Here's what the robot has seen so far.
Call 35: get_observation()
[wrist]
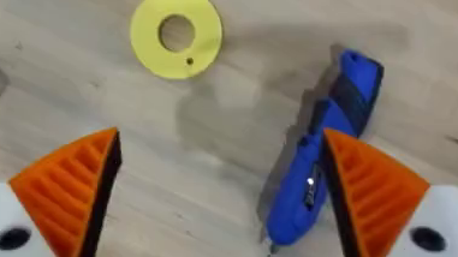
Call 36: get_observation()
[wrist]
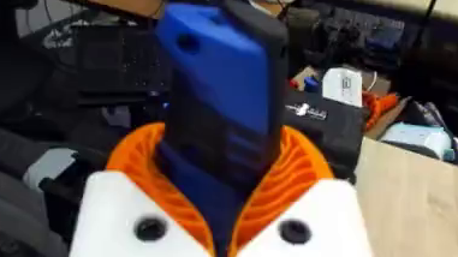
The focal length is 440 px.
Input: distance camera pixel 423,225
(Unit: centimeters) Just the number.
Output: 74
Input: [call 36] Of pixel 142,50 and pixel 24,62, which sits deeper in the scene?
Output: pixel 24,62
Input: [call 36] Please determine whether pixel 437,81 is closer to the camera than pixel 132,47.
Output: no
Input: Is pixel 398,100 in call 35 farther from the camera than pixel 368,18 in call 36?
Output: no
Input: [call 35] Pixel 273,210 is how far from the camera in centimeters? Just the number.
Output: 44
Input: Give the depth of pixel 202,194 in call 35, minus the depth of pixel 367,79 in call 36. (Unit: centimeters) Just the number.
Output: -75
